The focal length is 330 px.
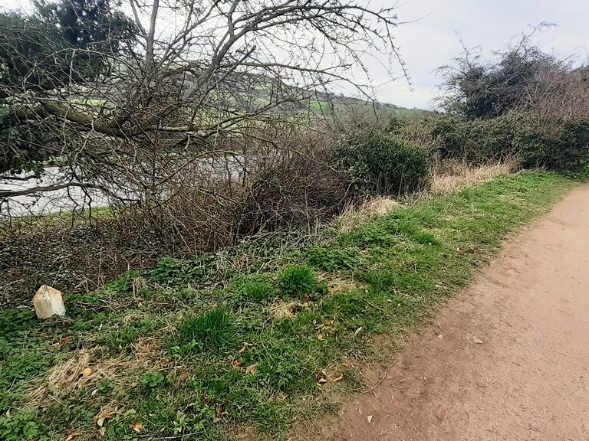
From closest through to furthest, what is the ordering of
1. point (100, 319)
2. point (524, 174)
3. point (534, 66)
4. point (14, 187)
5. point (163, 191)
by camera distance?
point (100, 319), point (163, 191), point (14, 187), point (524, 174), point (534, 66)

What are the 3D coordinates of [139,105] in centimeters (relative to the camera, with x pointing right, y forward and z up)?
(-184, 389, 137)

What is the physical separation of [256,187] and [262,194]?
0.67 ft

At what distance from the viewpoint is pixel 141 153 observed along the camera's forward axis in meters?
3.98

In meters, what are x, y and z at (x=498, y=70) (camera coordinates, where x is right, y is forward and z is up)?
(10.79, 17.33, 7.94)

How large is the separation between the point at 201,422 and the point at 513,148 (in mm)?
14320

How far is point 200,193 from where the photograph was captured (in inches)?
204

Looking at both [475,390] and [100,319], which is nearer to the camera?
[475,390]

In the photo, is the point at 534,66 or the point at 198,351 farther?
the point at 534,66

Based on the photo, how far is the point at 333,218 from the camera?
21.6 ft

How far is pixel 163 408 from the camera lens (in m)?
2.15

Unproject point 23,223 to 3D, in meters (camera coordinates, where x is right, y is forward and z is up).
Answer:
(-5.18, 6.27, -0.07)

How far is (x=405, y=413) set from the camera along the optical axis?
7.58 ft

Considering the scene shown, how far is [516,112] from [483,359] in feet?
50.4

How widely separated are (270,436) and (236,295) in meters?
1.60

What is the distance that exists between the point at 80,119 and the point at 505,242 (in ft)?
21.0

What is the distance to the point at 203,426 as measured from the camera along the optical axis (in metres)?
2.07

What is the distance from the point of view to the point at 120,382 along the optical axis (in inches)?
91.9

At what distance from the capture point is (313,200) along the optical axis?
7069mm

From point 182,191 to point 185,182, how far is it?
124 millimetres

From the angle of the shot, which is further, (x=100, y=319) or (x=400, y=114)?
(x=400, y=114)

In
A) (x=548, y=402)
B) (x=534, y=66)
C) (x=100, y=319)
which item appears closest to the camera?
(x=548, y=402)

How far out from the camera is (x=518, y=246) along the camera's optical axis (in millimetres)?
5187
